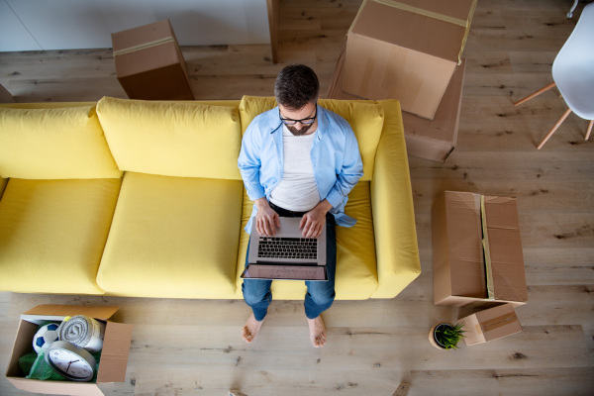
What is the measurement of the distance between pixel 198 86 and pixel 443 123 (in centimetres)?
163

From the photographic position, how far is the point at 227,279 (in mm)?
1588

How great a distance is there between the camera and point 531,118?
238cm

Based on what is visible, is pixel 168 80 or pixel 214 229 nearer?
pixel 214 229

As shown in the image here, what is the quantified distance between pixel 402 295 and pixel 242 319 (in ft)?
2.86

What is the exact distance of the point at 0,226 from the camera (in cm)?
167

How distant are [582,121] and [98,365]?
124 inches

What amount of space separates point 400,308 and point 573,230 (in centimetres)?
115

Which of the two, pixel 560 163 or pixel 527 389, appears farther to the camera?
pixel 560 163

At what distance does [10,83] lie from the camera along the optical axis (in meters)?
2.50

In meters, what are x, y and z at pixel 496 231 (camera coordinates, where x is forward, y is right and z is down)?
(1.82, 1.02, 0.17)

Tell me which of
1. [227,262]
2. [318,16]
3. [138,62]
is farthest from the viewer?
[318,16]

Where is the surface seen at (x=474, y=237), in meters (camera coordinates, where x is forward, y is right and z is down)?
(1.80, 0.90, 0.20)

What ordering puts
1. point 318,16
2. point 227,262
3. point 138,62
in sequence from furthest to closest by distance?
point 318,16
point 138,62
point 227,262

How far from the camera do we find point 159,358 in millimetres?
1799

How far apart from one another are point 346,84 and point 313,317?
132 centimetres

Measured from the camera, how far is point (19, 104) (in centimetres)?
172

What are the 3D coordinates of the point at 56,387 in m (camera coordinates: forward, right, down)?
(1.54, -1.04, 0.82)

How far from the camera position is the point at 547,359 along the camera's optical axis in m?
1.81

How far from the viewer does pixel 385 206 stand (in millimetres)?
1521

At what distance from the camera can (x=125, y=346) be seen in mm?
1649

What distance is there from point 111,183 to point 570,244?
2.56m

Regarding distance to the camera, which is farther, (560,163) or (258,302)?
(560,163)
